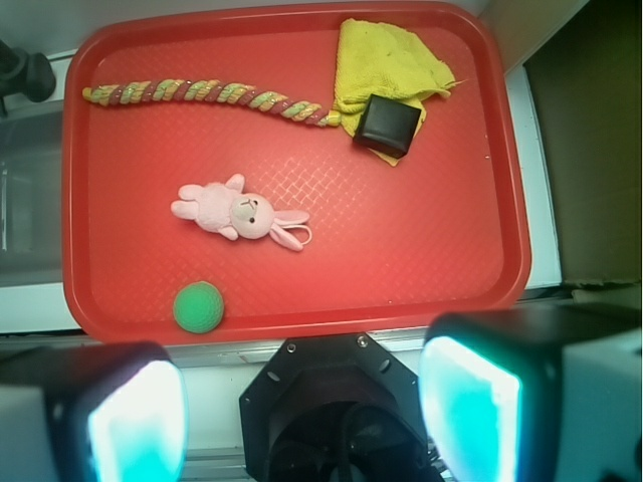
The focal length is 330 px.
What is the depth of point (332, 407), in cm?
21.0
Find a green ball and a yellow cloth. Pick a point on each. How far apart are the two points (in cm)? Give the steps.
Green ball: at (198, 306), depth: about 26.3 cm
Yellow cloth: at (383, 61), depth: about 28.6 cm
Difference in the image plane: about 26.1 cm
Depth difference = 28.6 - 26.3 = 2.3 cm
Total distance = sqrt(difference in the image plane^2 + depth difference^2) = sqrt(26.1^2 + 2.3^2) = 26.2 cm
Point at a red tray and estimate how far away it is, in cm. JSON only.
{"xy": [442, 272], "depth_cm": 29.3}
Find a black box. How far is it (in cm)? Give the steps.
Pixel: (387, 125)
Opposite edges: (359, 118), (412, 138)
Size in pixels = sqrt((412 - 359)^2 + (138 - 118)^2) = 57 px
Real size: about 4.7 cm
Depth = focal length * real size / size in pixels = 330 * 4.7 / 57 = 27.2 cm
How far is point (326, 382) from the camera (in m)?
0.242
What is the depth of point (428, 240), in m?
0.295
